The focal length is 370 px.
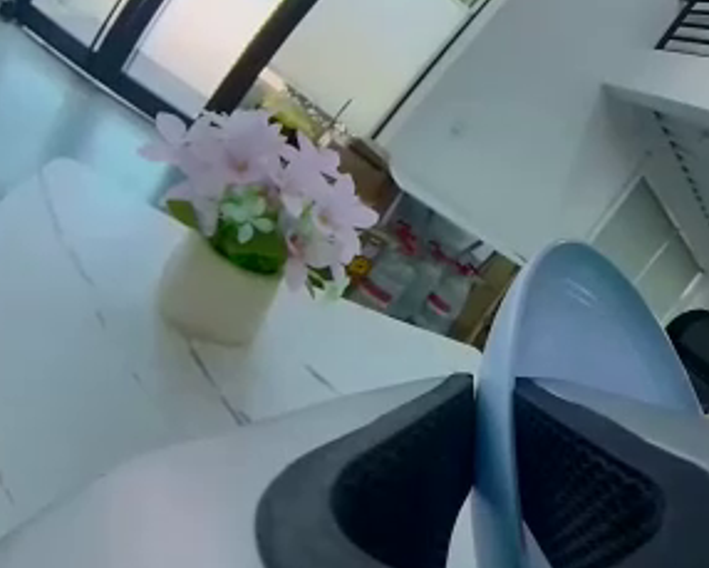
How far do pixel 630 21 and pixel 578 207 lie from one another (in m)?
1.70

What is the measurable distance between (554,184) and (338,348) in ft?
9.38

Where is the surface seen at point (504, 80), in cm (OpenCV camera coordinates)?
(95.9, -137.3, 212.6)

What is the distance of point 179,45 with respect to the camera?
2029mm

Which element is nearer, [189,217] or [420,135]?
[189,217]

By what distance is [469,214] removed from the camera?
268.9 centimetres

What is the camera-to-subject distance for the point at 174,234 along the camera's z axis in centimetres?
42.8

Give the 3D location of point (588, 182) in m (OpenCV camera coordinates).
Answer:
(1.989, -0.828, 2.692)

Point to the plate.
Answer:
(591, 318)

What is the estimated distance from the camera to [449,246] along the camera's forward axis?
2419 millimetres

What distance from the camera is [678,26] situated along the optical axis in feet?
5.83

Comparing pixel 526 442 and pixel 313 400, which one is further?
pixel 313 400

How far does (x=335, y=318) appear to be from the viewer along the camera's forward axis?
511 mm

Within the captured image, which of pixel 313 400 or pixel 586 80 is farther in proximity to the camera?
pixel 586 80

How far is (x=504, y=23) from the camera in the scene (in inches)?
74.95

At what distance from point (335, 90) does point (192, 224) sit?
7.778 feet

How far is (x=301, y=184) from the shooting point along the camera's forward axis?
28.6cm

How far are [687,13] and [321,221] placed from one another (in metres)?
3.70
